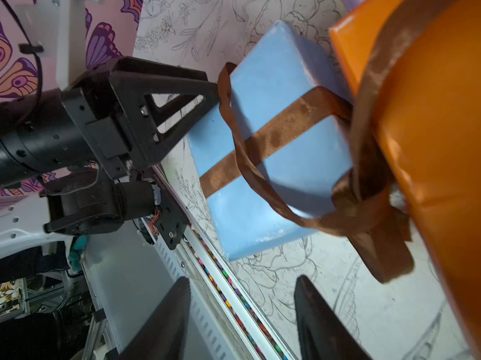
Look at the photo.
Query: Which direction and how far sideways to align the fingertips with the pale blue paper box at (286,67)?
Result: Right 1.2 in
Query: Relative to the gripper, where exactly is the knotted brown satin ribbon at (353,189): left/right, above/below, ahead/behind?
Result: Right 2.2 in, then up 1.3 in, then forward 1.1 in
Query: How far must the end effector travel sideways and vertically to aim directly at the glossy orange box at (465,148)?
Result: Right 2.9 in, then up 2.5 in
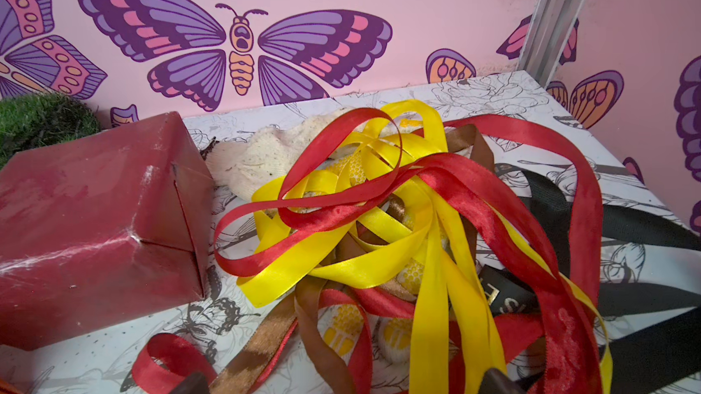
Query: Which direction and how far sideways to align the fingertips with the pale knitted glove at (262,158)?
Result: Left 3.4 in
